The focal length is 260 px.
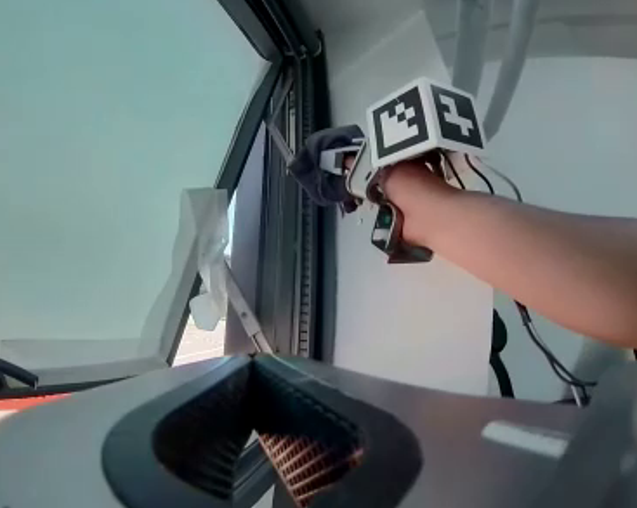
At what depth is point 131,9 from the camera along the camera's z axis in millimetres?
228

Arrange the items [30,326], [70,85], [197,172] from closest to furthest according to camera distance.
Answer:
[70,85] < [30,326] < [197,172]

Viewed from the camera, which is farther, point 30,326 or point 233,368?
point 30,326

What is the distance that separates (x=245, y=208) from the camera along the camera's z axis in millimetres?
555

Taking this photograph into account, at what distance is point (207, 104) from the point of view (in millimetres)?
433

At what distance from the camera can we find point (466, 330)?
0.39 m

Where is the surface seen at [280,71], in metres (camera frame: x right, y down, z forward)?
(-0.073, -0.429, 0.530)

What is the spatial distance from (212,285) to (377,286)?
0.967 feet

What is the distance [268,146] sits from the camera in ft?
1.79

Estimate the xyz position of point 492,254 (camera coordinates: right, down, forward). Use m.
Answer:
(0.129, 0.002, 0.187)

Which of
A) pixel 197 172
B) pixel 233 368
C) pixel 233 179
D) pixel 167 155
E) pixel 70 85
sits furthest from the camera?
pixel 233 179

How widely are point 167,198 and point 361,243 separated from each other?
0.36 meters

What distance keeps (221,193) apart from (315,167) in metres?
0.25

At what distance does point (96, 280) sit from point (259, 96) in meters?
0.51

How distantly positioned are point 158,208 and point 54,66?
286mm

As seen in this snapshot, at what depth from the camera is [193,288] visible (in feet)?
1.64

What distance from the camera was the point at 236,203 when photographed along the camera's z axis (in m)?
0.57

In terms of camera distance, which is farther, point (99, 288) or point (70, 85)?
point (99, 288)

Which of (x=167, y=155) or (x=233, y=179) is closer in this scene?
(x=167, y=155)

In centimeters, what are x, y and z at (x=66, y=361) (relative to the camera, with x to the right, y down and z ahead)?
(-40.7, 19.8, 30.1)

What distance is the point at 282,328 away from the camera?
17.78 inches

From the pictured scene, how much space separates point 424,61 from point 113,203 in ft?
2.16

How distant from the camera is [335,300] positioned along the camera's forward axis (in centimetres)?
46.2
